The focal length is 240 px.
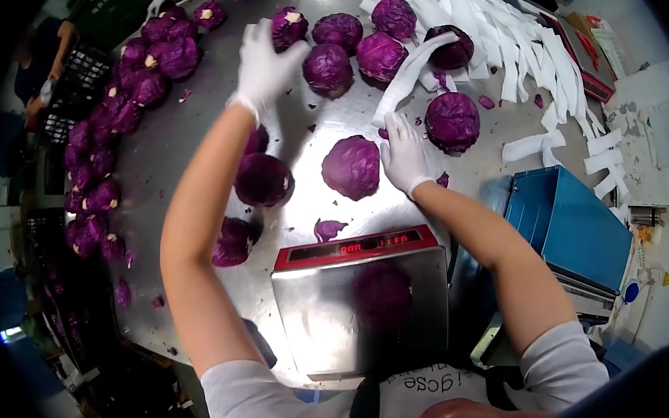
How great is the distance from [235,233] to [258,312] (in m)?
0.20

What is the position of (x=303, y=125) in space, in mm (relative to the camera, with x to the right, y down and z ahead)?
(-66, -175, 477)

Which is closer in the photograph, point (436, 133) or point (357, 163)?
point (357, 163)

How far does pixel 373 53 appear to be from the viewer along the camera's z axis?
1.218 feet

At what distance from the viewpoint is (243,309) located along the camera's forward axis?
495mm

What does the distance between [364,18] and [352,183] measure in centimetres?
45.5

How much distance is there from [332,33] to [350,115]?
0.623 ft

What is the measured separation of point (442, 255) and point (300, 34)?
1.774 ft

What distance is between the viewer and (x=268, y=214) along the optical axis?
0.49 meters

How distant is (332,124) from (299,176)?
0.13 m

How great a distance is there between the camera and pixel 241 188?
40.4cm

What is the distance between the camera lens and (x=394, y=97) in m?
0.42

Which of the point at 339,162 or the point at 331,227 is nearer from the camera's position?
the point at 339,162

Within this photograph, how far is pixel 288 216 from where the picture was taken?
48.6 centimetres

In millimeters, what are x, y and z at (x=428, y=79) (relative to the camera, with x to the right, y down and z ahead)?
(201, -283, 431)

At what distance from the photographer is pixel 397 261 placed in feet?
1.17

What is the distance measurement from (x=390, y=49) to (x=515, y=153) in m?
0.36

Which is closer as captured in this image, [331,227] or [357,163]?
[357,163]

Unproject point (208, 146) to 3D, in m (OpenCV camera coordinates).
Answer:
(-0.143, -0.071, 0.235)

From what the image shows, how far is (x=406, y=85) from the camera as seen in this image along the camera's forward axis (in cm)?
40.1

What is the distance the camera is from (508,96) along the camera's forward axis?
0.42 m
